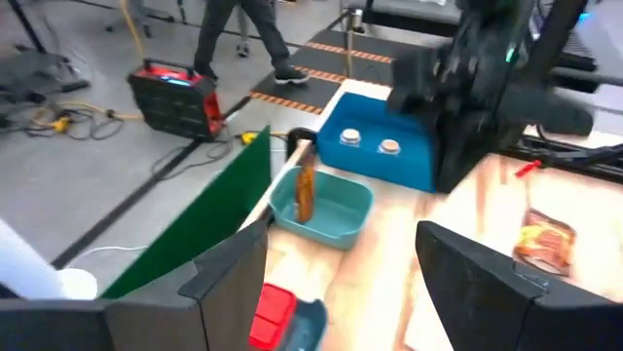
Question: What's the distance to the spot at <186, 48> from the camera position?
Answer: 3.12 m

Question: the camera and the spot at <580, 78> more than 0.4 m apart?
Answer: Yes

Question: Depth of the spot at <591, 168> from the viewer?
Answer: 0.62 m

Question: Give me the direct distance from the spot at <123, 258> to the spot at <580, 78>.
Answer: 1.81 m

